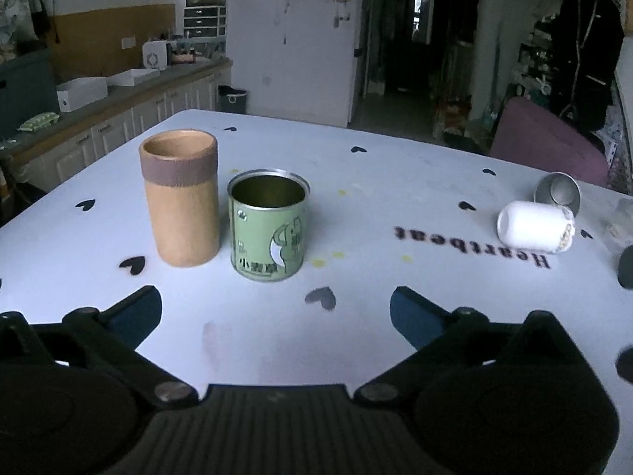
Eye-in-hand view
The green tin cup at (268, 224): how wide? 6.7 cm
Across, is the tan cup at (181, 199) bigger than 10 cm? no
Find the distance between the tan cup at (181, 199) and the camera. 28.6 cm
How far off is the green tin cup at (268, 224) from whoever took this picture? 28.5 cm
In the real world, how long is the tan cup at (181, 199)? 13.2 cm
